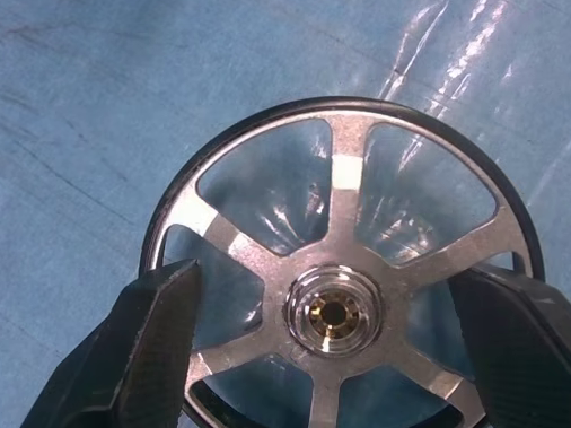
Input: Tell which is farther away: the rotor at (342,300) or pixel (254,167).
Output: pixel (254,167)
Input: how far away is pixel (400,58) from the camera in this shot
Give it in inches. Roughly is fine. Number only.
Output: 5
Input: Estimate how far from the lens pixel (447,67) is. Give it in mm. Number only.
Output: 121
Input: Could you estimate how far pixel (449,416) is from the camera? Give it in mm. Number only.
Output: 100
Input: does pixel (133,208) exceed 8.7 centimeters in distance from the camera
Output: Yes.
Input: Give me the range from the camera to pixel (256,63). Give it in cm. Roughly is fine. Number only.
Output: 13
